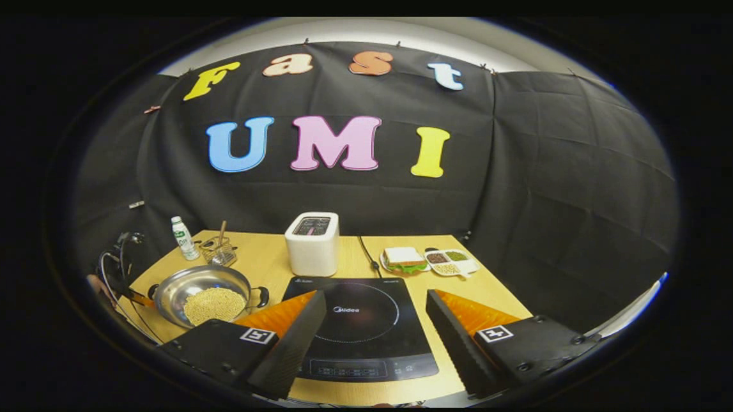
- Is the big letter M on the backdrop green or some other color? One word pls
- Pink
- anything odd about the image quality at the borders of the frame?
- Yes, it's a fisheye view with strong curved distortion and dark vignetting around the edges.
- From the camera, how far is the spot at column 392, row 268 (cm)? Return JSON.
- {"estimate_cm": 49.1}
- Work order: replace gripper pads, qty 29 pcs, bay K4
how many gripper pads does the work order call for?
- 29 pcs
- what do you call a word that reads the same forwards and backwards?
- It's called a palindrome, like "level".
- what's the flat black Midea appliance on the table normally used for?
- It's a cooktop, used to heat pots and pans for cooking.
